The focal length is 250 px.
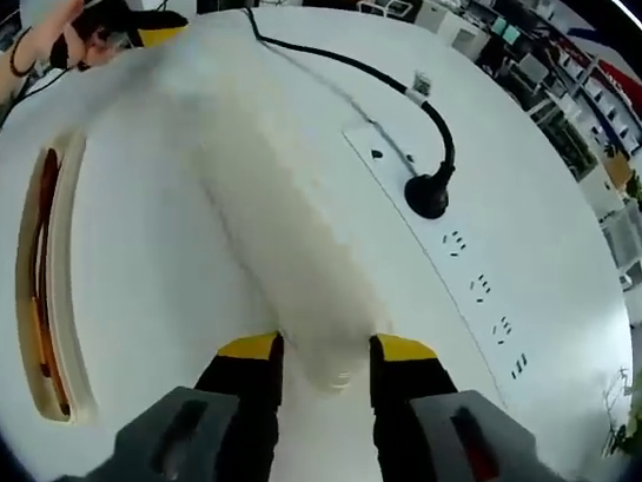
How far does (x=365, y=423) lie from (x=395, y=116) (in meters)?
0.266

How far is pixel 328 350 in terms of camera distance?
12.6 centimetres

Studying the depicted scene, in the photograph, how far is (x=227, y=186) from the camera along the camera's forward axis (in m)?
0.154

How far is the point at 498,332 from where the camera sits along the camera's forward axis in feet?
0.487

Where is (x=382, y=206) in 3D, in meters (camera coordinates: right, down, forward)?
(0.044, -0.024, 0.173)

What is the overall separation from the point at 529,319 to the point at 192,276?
26.9 centimetres

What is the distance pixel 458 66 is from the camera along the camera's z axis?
15.67 inches

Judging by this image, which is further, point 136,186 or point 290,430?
point 136,186

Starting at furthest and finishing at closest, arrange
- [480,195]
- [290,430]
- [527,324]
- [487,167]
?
[487,167], [480,195], [527,324], [290,430]

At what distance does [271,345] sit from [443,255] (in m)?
0.135

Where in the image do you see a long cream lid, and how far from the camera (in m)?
(266,196), 0.158 m

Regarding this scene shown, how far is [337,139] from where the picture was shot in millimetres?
193

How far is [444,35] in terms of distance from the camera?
181.8 cm

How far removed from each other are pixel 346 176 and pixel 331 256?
0.214 feet

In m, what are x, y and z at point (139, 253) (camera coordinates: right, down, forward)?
(-0.113, 0.010, 0.124)

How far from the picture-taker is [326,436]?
105mm

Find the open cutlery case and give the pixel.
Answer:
(39, 266)

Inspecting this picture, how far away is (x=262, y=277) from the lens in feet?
0.447

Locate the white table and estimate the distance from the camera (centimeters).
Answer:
[520, 190], 23.3 centimeters

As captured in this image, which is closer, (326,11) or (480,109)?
(480,109)
